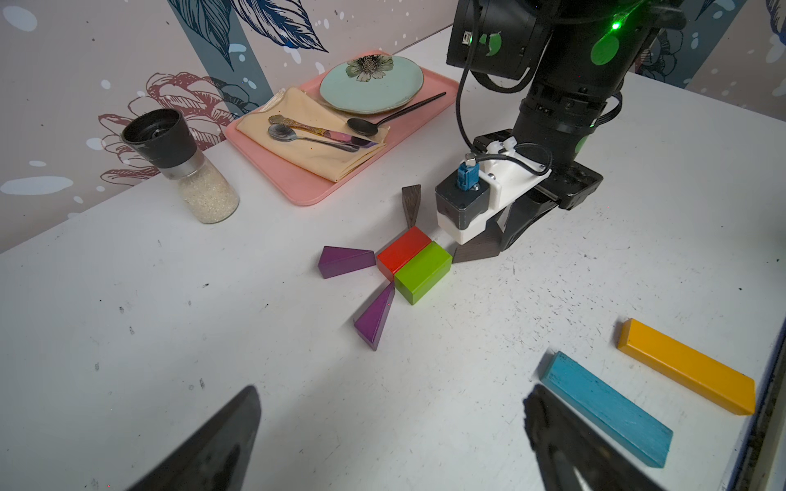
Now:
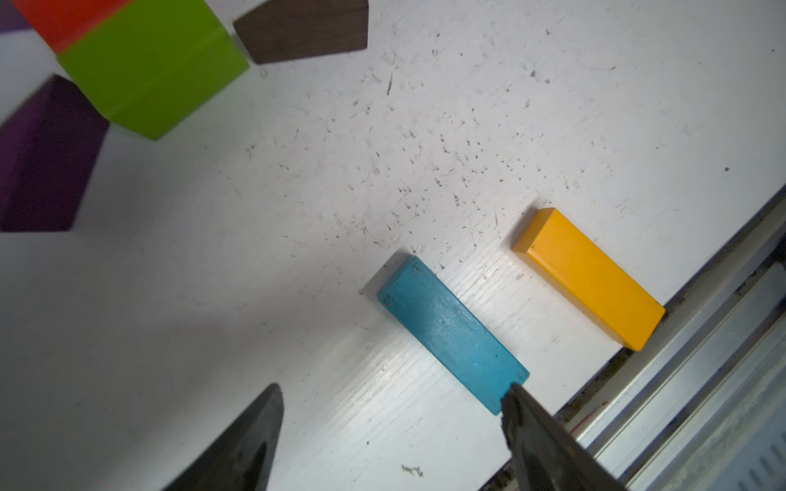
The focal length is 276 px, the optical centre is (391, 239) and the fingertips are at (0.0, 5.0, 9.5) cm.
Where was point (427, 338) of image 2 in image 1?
[585, 402]
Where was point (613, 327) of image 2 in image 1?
[720, 394]
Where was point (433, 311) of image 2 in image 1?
[583, 383]
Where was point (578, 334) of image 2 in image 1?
[699, 408]
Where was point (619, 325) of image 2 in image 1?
[723, 393]
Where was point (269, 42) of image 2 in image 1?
[462, 256]
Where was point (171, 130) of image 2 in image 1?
[419, 300]
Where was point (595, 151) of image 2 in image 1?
[641, 287]
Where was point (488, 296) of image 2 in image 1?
[615, 380]
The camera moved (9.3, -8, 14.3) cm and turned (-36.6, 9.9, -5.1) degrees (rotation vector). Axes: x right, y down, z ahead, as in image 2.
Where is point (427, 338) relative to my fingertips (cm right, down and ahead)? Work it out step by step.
Same point in image 1: (585, 402)
Lens distortion: small
With the camera's turn undone = (585, 402) rotated by (36.6, -9.9, 5.1) degrees = (495, 216)
Parallax in y = 216 - 338 = -122 px
Pixels from centre = 216 - 239 = -23 px
Depth = (focal length × move down - pixels from centre × move ahead) / parallax = (276 × (-8) - (-23) × 14.3) / (-122) = (-2208 - (-328.9)) / (-122) = -1879.1 / (-122) = 15.4 cm
Right of the camera ≈ 2.0 cm
Down from the camera ≈ 5.2 cm
Offset = (right, down, depth) - fingertips = (2.0, 5.2, 15.4) - (0.0, 5.0, 9.5) = (2.0, 0.2, 5.9) cm
Would the fingertips close on that exact spot? no
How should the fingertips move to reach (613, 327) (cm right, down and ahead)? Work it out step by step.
Same point in image 1: (720, 394)
Lens distortion: small
With the camera's turn undone = (720, 394) rotated by (36.6, -9.9, 5.1) degrees = (589, 215)
Parallax in y = 215 - 327 = -112 px
Pixels from centre = 215 - 239 = -24 px
Depth = (focal length × move down - pixels from centre × move ahead) / parallax = (276 × (-8) - (-24) × 14.3) / (-112) = (-2208 - (-343.2)) / (-112) = -1864.8 / (-112) = 16.6 cm
Right of the camera ≈ 13.4 cm
Down from the camera ≈ 5.0 cm
Offset = (right, down, depth) - fingertips = (13.4, 5.0, 16.6) - (0.0, 5.0, 9.5) = (13.4, 0.0, 7.1) cm
Would the fingertips close on that exact spot? no
